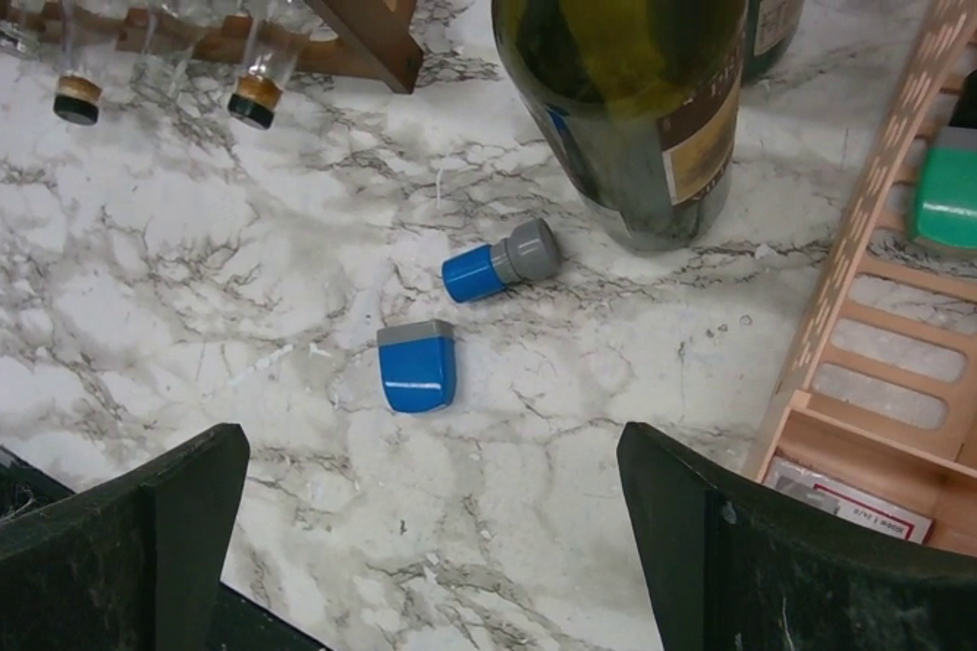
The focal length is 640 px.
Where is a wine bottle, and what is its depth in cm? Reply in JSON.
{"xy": [624, 66], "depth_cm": 17.4}
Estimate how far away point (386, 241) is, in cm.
41.4
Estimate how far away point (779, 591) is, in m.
0.077
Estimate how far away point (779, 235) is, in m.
0.329
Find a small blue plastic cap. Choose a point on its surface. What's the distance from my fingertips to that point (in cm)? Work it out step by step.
Where the fingertips would meet: pixel (434, 436), depth ≈ 14.9 cm
Small blue plastic cap: pixel (473, 282), depth ≈ 36.4 cm
Forward = object depth - fingertip depth = 36.4 - 14.9 = 21.5 cm
Right of the fingertips ≈ 1.4 cm
Down from the fingertips ≈ -6.1 cm
Distance = √(forward² + right² + down²) = √(21.5² + 1.4² + (-6.1)²) = 22.4 cm
